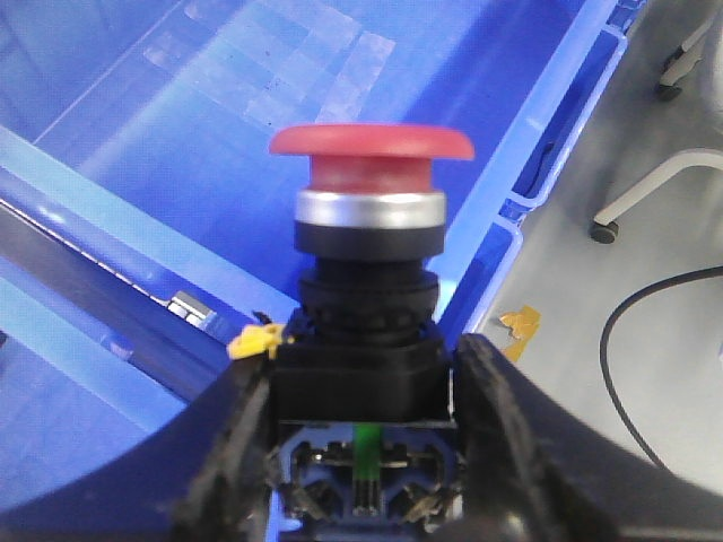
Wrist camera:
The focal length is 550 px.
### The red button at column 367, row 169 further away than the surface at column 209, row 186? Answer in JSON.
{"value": false}

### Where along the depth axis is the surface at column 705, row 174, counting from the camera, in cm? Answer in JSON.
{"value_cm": 139.1}

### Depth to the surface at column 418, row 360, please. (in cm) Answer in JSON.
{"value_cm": 10.4}

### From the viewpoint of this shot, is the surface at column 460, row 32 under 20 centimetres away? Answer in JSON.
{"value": false}

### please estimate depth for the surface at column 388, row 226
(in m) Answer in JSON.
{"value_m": 0.100}

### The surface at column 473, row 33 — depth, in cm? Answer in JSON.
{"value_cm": 50.3}

